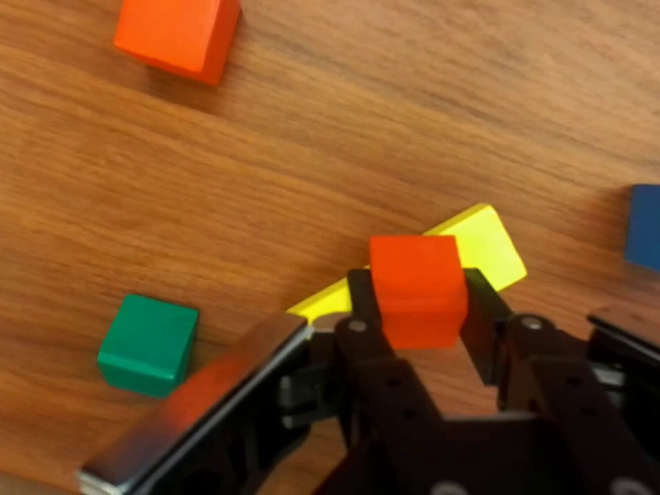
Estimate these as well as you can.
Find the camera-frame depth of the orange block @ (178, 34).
16.2 cm
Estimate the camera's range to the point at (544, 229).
20.0 cm
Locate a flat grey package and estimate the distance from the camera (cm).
not in the image
